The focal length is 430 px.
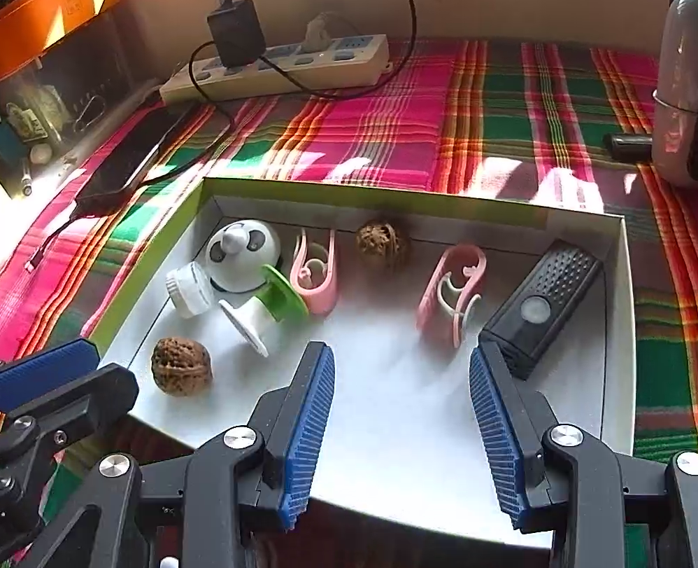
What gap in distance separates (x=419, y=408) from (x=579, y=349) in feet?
0.251

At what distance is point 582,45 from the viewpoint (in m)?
0.360

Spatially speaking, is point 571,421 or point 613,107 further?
point 613,107

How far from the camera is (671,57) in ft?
0.542

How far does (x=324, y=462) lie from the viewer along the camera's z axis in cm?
17.0

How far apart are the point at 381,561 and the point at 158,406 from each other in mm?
131

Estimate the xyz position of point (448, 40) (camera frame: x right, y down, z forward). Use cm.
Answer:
(10.4, -26.5, 40.7)

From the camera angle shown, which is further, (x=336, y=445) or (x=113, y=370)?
(x=336, y=445)

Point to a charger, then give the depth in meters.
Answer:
(275,61), 0.392 meters

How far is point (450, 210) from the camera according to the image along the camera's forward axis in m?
0.205

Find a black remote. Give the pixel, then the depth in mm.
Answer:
(545, 313), 163 mm

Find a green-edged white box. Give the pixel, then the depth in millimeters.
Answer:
(618,309), 160 millimeters

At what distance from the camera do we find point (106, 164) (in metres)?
0.362

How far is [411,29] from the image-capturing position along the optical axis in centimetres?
41.6

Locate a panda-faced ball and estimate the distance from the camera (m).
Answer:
[245, 255], 0.227 m

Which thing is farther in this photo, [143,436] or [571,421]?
[143,436]

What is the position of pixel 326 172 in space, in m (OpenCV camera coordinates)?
(-0.016, -0.074, 0.283)

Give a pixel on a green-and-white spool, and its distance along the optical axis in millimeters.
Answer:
(265,309), 201 millimeters

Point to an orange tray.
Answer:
(31, 19)

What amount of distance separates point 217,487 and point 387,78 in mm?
356

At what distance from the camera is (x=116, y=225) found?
12.21 inches

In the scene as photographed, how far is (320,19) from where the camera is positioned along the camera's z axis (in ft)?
1.240

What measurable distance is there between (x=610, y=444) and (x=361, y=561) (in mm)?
105
